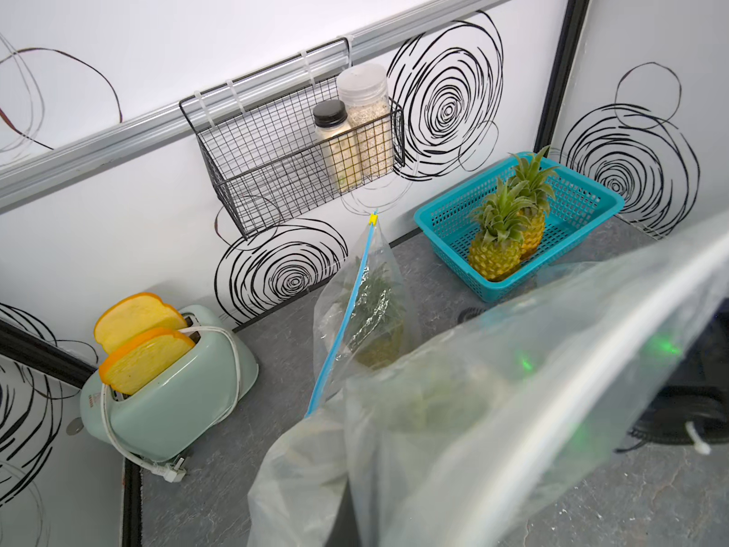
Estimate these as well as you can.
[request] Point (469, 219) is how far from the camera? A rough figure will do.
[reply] Point (469, 219) sits about 754mm away.
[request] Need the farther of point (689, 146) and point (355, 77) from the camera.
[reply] That's point (689, 146).
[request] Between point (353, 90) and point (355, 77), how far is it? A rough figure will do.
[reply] My estimate is 29mm.
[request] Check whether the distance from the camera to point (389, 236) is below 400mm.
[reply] No
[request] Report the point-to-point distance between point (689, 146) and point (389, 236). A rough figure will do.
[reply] I'd say 628mm.
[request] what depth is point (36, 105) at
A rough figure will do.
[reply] I'd estimate 390mm.
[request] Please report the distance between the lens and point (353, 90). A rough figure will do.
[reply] Close to 379mm.
